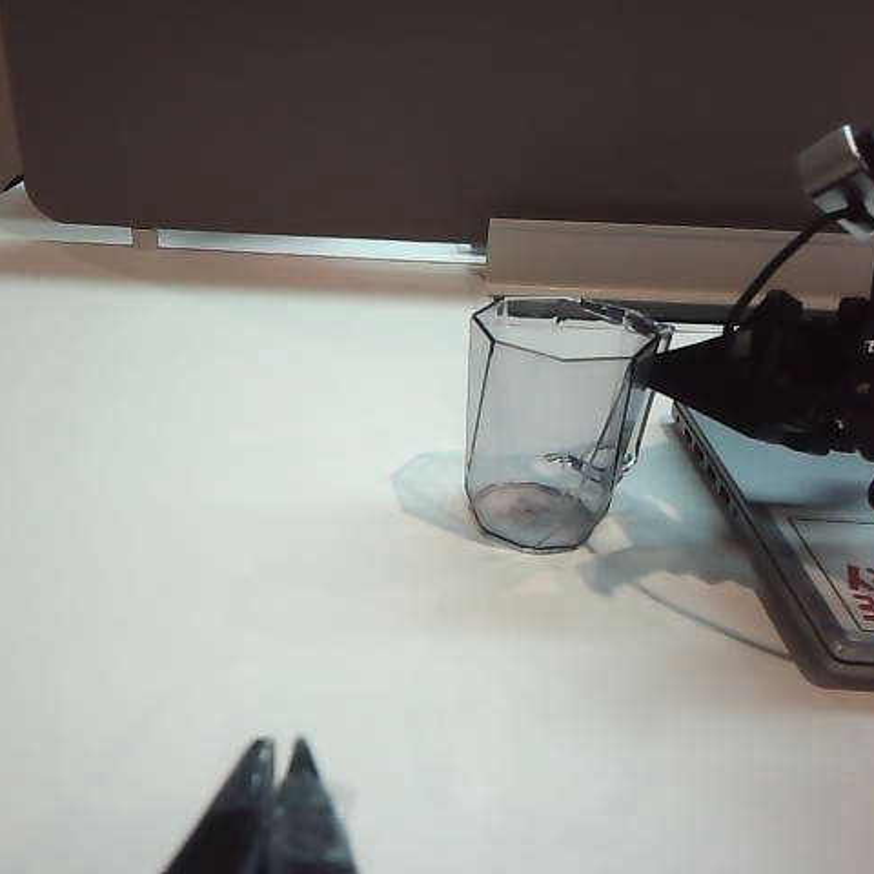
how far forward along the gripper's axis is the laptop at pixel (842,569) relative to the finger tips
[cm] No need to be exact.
22 centimeters
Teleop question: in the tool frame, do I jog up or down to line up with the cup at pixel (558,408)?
down
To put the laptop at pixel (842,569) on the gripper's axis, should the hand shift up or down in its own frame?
down
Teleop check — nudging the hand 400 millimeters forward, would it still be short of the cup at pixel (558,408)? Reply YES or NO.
NO
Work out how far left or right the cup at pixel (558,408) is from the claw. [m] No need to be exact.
right by 0.09 meters
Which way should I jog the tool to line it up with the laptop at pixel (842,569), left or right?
right
